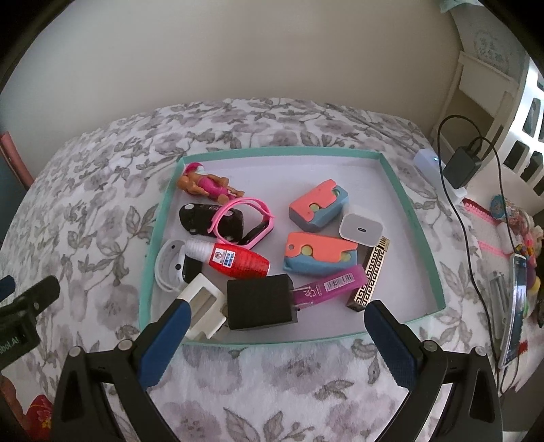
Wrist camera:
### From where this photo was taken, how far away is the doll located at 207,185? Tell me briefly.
21.2 cm or so.

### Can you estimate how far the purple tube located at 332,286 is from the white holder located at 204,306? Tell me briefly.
~10.9 cm

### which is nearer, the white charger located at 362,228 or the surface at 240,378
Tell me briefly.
Looks like the surface at 240,378.

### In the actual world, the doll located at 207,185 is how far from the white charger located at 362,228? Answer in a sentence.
I get 16.4 cm.

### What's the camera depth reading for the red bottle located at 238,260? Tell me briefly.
Estimated at 17.3 cm.

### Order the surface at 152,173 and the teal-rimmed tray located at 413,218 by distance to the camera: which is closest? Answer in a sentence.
Pretty sure it's the teal-rimmed tray located at 413,218.

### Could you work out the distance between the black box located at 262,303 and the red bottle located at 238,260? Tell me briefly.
Best guess: 4.3 cm.

